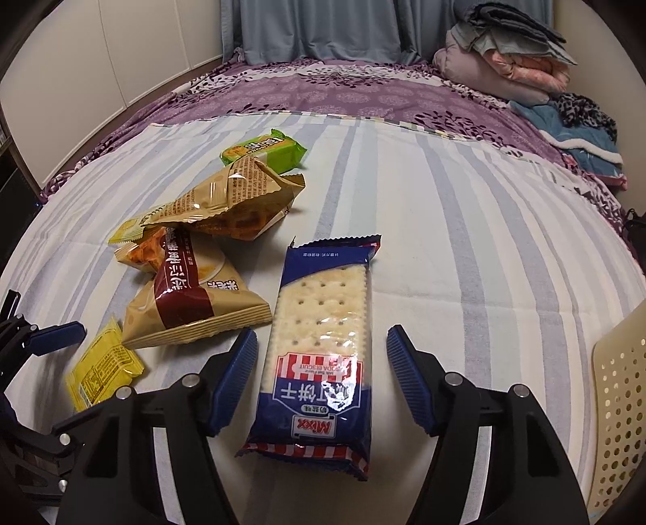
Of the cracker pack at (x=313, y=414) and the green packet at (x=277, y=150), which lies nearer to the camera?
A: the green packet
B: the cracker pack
B

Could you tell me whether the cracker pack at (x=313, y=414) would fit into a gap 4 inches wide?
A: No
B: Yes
B

